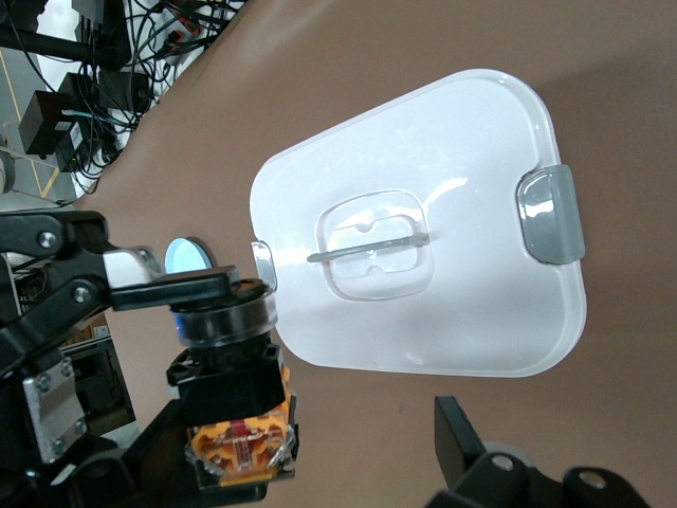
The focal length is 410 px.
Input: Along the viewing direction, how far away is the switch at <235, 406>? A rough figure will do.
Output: Roughly 0.15 metres from the viewpoint.
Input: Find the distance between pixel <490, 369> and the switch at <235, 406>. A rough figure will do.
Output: The distance is about 0.24 metres.
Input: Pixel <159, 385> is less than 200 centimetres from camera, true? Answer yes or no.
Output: Yes.
